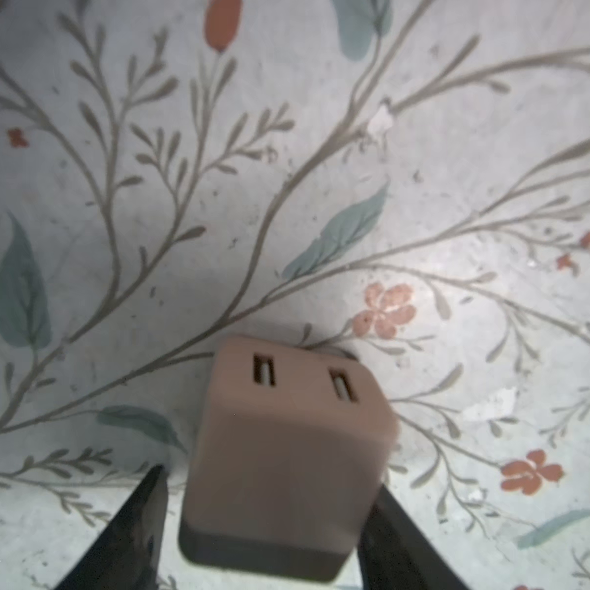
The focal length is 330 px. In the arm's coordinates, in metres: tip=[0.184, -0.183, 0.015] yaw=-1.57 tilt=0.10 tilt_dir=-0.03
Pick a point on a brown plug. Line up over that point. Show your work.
Brown plug: at (286, 460)
Spot straight below the gripper: (256, 486)
Error right in the image: about 0.006 m
Error up in the image: about 0.029 m
Image right, in the arm's axes = (cos(yaw), sin(yaw)) = (cos(-1.57), sin(-1.57)) = (0.001, -1.000)
Image up, in the arm's axes = (-sin(yaw), cos(yaw)) = (1.000, 0.001)
Move = error right * image right + error up * image up = 0.006 * (0.001, -1.000) + 0.029 * (1.000, 0.001) = (0.029, -0.006) m
New position = tip + move = (0.184, -0.183) + (0.029, -0.006) = (0.213, -0.189) m
Distance to move = sqrt(0.029^2 + (-0.006)^2) = 0.030 m
Already lined up (within 0.02 m)? 0.030 >= 0.02, so no
